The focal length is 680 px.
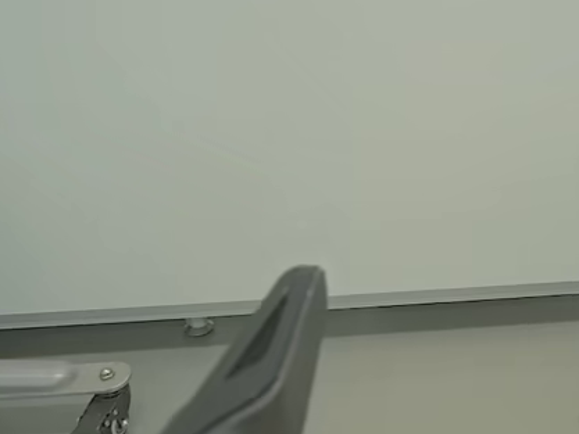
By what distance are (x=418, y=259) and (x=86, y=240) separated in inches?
15.35

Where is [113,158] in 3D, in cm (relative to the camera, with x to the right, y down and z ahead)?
(-18.5, -6.2, 79.8)

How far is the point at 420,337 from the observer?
2.955 feet

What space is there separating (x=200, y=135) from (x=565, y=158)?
0.42 m

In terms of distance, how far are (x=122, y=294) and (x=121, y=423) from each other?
6.32 inches

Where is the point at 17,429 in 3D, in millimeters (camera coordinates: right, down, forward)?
(-299, 240, 824)

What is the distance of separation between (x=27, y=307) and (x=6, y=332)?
2.83 inches

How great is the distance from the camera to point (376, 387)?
0.82 metres

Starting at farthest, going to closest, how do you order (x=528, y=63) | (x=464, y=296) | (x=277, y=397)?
(x=464, y=296)
(x=528, y=63)
(x=277, y=397)

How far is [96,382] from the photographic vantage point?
787mm

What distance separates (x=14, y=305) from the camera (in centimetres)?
89.4

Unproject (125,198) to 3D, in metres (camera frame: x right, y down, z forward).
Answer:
(-0.178, -0.019, 0.822)

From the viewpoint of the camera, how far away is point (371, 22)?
28.16 inches

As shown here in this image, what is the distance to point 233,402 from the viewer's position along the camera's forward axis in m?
0.08

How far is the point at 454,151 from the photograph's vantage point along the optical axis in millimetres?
775

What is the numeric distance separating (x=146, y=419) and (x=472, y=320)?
17.16 inches

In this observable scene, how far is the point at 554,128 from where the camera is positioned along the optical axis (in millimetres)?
755

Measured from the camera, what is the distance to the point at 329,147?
0.78 m

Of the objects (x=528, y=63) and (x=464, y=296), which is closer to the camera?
(x=528, y=63)

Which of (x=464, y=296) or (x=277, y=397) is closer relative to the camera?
(x=277, y=397)

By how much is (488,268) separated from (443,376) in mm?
150

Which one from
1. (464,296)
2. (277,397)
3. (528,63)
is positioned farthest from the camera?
(464,296)
